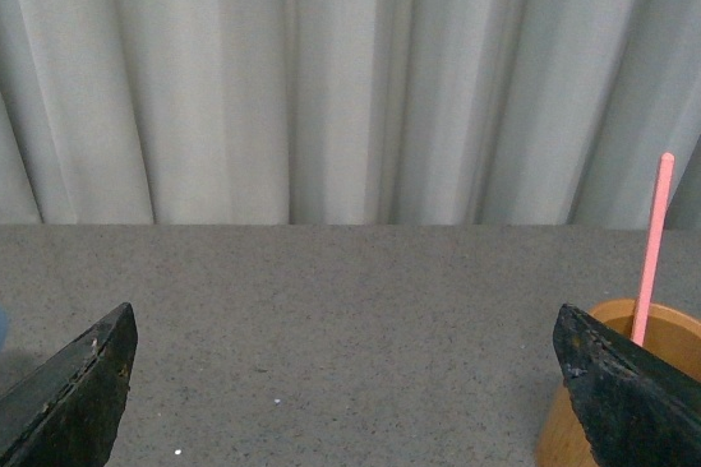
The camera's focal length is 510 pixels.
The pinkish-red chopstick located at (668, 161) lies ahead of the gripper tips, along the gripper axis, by 21.1 cm.
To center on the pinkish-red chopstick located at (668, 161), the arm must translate right.
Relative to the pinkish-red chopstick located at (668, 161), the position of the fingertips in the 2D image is lower.
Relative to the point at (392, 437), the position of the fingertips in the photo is higher.
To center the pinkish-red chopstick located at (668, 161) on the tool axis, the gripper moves 22.6 cm to the right and 6.6 cm down.
